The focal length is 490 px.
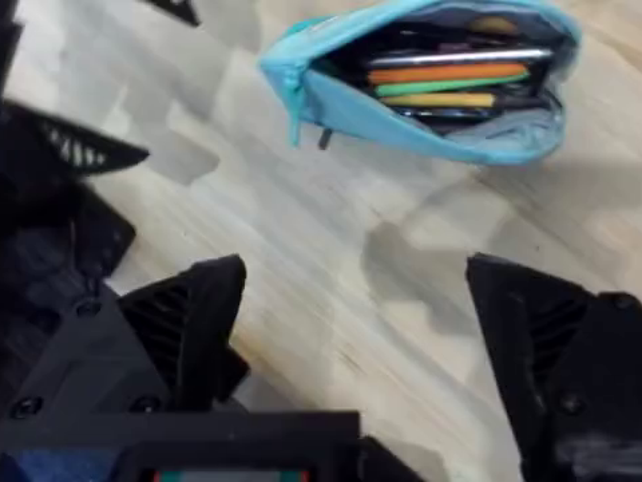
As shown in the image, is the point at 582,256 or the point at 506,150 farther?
the point at 582,256

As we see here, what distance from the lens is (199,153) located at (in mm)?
470

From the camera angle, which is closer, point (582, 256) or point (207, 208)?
point (582, 256)

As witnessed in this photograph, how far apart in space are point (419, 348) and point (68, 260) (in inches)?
14.46

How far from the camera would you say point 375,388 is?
0.45m

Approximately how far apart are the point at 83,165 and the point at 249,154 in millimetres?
147

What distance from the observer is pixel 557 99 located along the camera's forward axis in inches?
13.10

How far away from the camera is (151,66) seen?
47.2cm

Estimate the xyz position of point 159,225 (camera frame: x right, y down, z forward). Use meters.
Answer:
(-0.159, -0.015, 0.495)

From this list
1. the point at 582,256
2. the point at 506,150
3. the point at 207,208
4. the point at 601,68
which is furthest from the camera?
the point at 207,208

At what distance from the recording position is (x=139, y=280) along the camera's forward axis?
0.51 m

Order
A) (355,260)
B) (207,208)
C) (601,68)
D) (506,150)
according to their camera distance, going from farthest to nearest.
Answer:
(207,208)
(355,260)
(601,68)
(506,150)

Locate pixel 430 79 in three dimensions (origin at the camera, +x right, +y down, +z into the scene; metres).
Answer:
(0.083, -0.122, 0.364)

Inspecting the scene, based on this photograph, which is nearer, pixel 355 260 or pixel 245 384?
pixel 355 260

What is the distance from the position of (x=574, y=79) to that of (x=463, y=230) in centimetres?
14.5

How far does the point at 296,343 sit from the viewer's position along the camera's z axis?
47.0cm

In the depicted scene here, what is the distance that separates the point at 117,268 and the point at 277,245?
0.18 meters

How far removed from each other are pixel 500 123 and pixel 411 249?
130 mm

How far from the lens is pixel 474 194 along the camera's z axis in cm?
40.0

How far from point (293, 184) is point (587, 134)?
247 millimetres

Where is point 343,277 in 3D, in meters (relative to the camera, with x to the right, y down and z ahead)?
(0.020, 0.034, 0.446)

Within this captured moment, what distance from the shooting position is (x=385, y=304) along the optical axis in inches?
17.22

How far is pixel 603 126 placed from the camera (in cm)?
36.2
